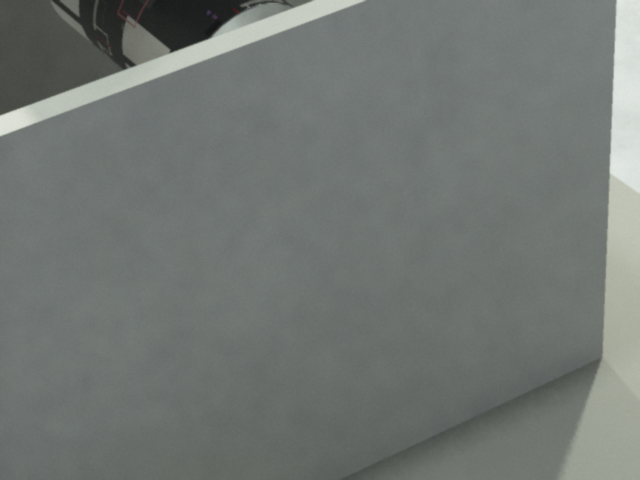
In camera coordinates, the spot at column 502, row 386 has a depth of 117 centimeters.
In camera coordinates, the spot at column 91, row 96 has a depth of 97 centimeters.
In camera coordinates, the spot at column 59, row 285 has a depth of 99 centimeters.
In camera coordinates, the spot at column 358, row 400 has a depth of 112 centimeters.
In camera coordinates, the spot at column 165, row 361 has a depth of 104 centimeters.
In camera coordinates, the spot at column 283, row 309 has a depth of 107 centimeters.
